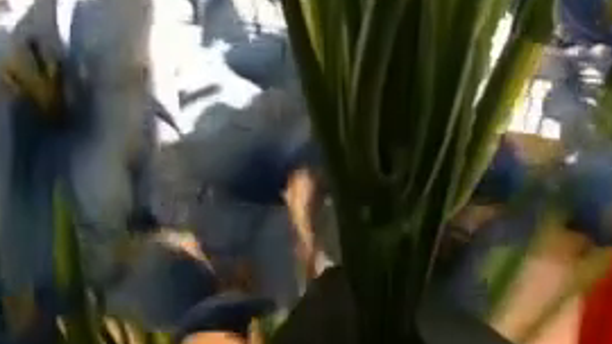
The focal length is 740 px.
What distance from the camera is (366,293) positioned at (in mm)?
96

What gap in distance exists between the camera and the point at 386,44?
0.283ft

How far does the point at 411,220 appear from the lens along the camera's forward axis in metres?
0.094

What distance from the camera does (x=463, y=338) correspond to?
8.3cm

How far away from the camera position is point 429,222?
0.310 feet

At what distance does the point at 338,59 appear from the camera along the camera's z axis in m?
0.092

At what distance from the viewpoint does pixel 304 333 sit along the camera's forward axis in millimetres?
84
